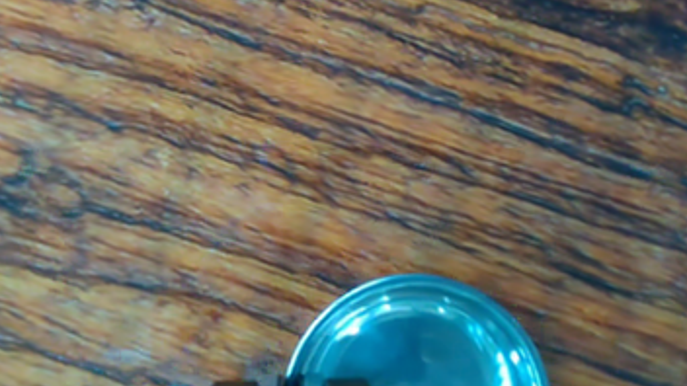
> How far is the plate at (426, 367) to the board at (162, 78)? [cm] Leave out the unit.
11.6
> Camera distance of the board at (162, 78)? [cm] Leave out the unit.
26.8
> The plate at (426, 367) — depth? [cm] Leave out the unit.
24.9
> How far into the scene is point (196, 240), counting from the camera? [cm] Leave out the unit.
27.0
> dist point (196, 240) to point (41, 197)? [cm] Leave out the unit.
4.9
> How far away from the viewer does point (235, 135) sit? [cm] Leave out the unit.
27.0
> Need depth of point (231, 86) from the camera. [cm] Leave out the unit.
26.9
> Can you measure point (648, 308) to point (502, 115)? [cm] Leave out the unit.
7.5
